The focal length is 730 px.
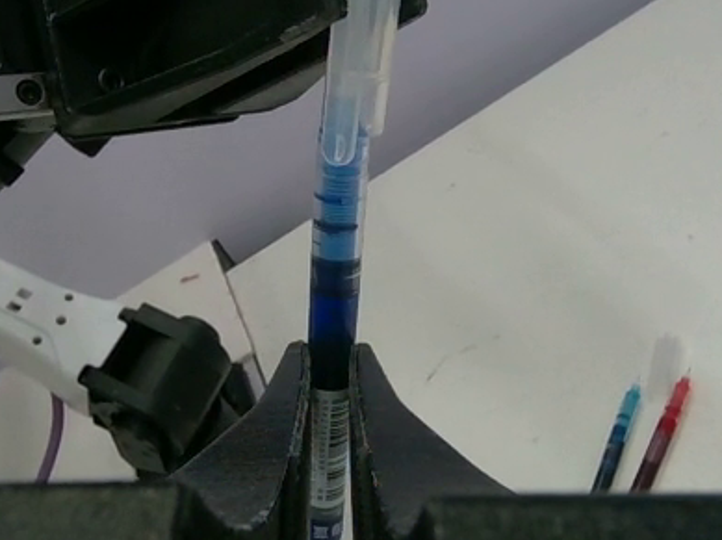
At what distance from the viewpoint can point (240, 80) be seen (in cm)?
15.1

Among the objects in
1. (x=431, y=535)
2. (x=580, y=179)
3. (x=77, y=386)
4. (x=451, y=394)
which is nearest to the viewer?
(x=431, y=535)

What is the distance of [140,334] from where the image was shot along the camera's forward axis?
0.455 m

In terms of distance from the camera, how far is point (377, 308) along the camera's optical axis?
1.986 feet

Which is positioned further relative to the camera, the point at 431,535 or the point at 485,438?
the point at 485,438

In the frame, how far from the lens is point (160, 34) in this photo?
149mm

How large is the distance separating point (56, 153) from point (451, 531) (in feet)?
2.302

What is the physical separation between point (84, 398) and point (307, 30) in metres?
0.375

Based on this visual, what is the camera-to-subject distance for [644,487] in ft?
1.346

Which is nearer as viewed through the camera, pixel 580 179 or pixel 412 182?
pixel 580 179

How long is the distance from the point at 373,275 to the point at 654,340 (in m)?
0.243

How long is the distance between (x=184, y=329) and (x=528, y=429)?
0.746 feet

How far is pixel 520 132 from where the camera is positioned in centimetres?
69.0

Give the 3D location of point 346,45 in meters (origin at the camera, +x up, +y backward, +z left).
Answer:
(0.038, -0.122, 0.003)

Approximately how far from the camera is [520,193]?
0.631 metres

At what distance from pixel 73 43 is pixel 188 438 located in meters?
0.336

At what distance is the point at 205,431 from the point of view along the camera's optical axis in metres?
0.477

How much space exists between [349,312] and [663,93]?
1.948 ft

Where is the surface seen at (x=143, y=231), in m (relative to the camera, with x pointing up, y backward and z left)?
(0.040, -0.735, 0.221)

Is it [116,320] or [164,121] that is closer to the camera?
[164,121]

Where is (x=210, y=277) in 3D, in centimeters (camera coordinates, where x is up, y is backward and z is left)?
(-0.7, -72.4, 15.0)

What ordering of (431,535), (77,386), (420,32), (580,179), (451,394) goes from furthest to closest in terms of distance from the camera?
(420,32) > (580,179) > (451,394) > (77,386) > (431,535)

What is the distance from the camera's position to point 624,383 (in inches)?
18.24
